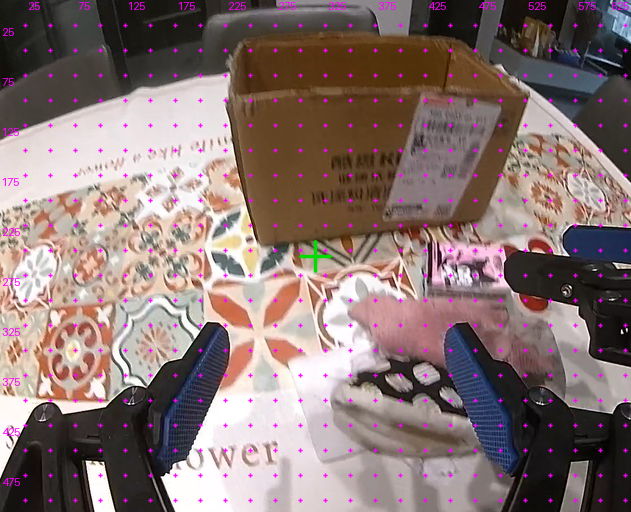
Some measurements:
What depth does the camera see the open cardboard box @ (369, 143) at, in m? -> 0.231
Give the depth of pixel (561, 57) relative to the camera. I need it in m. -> 1.685
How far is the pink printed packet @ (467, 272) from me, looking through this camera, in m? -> 0.249
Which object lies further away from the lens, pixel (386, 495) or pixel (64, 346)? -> pixel (64, 346)
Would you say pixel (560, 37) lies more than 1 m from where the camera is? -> yes
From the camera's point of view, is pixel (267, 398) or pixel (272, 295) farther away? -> pixel (272, 295)
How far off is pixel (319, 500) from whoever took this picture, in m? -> 0.184
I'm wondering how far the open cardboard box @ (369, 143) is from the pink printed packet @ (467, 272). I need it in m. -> 0.124
